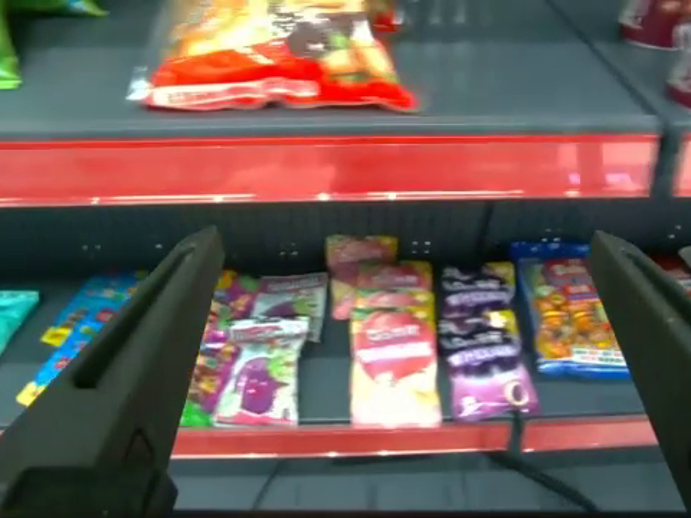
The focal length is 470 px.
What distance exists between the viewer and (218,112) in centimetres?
31.6

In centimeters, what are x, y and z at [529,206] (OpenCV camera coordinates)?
(28.2, -8.0, 71.9)

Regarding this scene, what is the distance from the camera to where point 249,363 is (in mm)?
630

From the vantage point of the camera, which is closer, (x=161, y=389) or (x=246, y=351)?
(x=161, y=389)

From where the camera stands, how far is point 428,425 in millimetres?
587

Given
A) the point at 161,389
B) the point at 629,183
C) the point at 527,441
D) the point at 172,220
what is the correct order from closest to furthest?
the point at 161,389, the point at 629,183, the point at 527,441, the point at 172,220

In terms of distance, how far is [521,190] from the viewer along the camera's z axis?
0.987 ft

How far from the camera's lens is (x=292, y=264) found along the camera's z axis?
0.781m

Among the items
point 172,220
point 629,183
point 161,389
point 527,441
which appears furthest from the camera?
point 172,220

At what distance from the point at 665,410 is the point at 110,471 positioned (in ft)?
0.326

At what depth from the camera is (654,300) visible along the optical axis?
98 millimetres

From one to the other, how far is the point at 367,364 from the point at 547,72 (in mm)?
410

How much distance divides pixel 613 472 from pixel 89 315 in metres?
0.986

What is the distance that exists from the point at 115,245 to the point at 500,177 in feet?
2.142

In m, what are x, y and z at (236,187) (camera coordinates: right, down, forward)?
(-0.068, -0.044, 0.304)

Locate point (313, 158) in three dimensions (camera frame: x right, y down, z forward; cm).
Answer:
(-2.0, -6.1, 29.7)

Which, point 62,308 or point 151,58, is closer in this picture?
point 151,58

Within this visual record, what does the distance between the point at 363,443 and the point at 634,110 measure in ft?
1.570

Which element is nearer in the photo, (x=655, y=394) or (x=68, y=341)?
(x=655, y=394)

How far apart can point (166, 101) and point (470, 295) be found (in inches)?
20.30

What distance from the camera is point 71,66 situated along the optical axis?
38.3 cm

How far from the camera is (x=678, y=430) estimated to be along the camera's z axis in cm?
8.7

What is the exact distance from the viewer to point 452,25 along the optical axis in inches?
16.85
